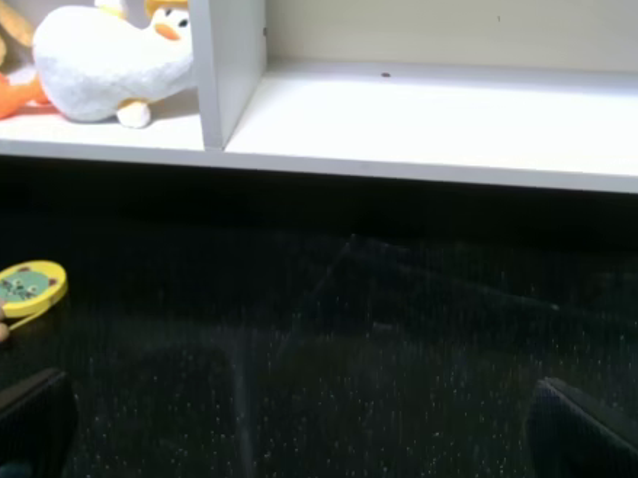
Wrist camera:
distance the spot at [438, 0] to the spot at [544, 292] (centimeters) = 26.2
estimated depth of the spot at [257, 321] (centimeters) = 31.0
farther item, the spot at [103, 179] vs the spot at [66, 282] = spot at [103, 179]
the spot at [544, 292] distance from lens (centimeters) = 34.0
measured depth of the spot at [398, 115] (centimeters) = 35.7
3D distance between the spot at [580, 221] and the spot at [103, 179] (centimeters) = 42.9
